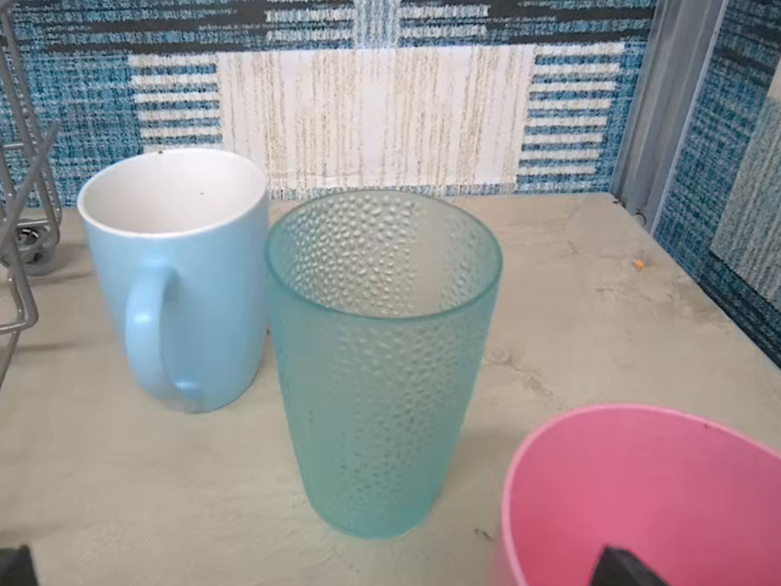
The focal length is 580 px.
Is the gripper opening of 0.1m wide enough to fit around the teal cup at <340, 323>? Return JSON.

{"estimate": true}

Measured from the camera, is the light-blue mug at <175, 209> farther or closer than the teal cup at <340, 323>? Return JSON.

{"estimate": "farther"}

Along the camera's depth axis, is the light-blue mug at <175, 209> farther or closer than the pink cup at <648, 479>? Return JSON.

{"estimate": "farther"}

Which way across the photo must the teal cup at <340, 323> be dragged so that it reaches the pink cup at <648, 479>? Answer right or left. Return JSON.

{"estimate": "right"}

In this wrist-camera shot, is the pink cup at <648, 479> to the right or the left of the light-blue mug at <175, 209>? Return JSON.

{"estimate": "right"}

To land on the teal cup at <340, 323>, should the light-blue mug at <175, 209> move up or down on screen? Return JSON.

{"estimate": "down"}

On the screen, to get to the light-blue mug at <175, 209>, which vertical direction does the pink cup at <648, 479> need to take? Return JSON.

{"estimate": "up"}

